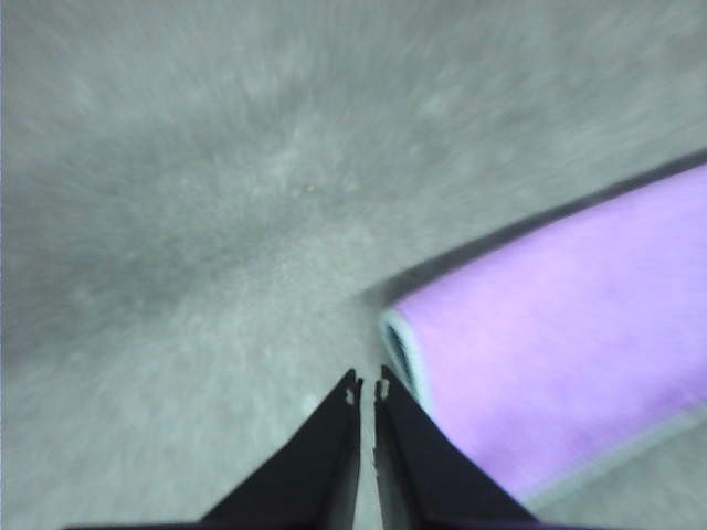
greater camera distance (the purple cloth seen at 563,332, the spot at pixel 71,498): the purple cloth seen at 563,332
